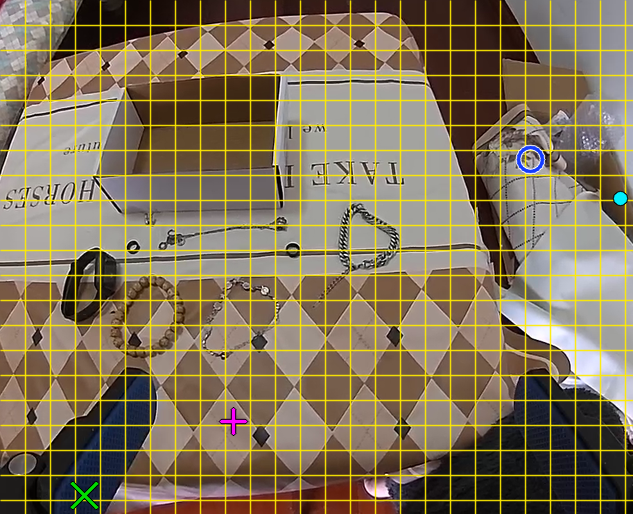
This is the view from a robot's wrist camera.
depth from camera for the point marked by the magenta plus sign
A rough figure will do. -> Approx. 35 cm.
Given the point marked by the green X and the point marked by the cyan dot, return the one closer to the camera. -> The point marked by the green X.
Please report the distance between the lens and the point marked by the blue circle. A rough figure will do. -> Approx. 74 cm.
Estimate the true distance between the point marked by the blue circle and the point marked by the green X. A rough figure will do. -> Approx. 85 cm.
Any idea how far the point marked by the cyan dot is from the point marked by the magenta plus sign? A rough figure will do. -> Approx. 86 cm.
